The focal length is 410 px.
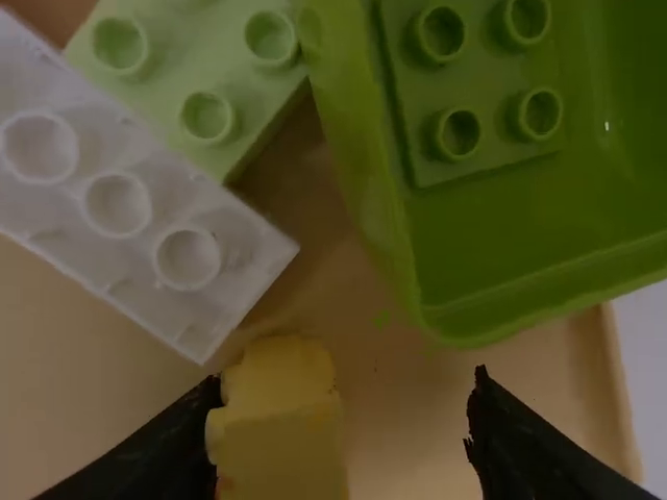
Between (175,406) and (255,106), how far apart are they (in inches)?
2.25

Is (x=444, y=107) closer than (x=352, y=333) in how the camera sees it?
Yes

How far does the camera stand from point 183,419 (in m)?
0.072

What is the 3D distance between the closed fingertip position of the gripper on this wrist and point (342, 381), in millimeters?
9

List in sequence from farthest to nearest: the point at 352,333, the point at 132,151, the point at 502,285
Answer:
the point at 352,333 > the point at 132,151 > the point at 502,285

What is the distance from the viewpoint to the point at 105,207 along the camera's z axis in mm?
78

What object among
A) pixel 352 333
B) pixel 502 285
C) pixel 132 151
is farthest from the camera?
pixel 352 333

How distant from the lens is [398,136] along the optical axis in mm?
74

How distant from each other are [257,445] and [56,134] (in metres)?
0.067

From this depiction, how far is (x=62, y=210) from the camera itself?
3.04 inches

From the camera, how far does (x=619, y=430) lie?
11.5 centimetres

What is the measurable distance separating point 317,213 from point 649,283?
0.209 ft

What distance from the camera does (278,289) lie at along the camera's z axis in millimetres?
97

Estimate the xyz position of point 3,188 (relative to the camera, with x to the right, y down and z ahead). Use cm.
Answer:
(-6.3, -1.2, 7.5)

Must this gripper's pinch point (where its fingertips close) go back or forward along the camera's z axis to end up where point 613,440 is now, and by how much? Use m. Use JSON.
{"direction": "forward", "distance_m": 0.022}

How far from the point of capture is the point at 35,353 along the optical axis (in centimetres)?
9.3

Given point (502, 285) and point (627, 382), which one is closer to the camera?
point (502, 285)

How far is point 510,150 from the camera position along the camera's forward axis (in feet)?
0.252

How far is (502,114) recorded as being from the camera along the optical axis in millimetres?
75

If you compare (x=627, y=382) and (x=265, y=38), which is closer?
(x=265, y=38)

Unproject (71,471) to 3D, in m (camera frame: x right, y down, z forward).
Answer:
(-0.067, 0.054, 0.100)

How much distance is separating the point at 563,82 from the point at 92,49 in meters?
0.084

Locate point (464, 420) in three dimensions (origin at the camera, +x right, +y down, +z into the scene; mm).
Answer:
(33, 45, 109)

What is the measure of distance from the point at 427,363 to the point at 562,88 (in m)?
0.069

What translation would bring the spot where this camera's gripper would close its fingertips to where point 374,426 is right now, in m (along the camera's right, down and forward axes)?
(0.008, 0.011, 0.012)

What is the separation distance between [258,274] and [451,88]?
2.01 inches

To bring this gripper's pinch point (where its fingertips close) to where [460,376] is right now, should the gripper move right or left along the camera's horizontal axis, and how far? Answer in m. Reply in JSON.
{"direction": "right", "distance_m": 0.030}
